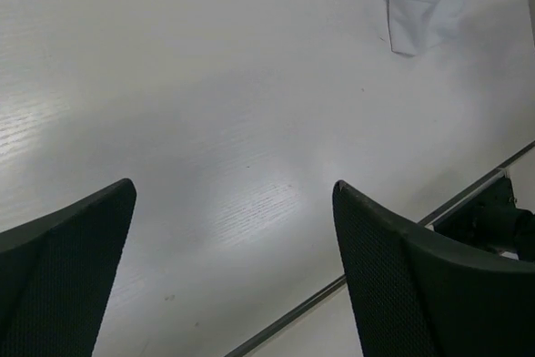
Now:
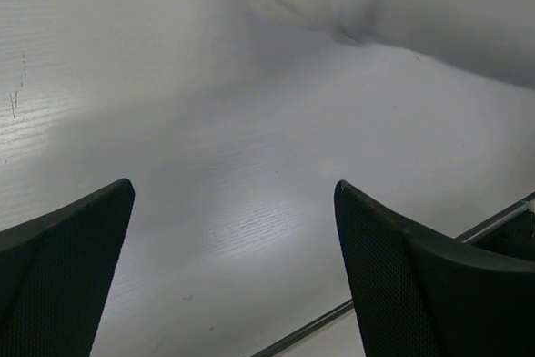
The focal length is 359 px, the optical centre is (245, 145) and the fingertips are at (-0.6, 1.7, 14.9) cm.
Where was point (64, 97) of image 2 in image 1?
[23, 116]
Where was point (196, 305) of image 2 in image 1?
[185, 301]
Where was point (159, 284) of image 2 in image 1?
[145, 286]
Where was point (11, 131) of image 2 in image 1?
out of view
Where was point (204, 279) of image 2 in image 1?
[193, 274]
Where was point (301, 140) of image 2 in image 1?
[283, 129]
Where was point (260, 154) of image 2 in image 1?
[243, 146]
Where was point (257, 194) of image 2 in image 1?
[243, 184]
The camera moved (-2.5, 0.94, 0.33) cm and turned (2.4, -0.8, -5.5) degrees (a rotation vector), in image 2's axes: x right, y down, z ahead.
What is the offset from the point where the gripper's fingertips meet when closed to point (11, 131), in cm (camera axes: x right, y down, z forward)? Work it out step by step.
Same point in image 1: out of view, so can't triangulate
Estimated depth ~ 24.6 cm
Right of the camera ~ -16.3 cm
Down from the camera ~ -1.0 cm
From the fingertips = (right, down, depth) - fingertips = (-16.3, -1.0, 24.6) - (-0.6, 1.7, 14.9) = (-15.7, -2.7, 9.7) cm
Between the fingers? no
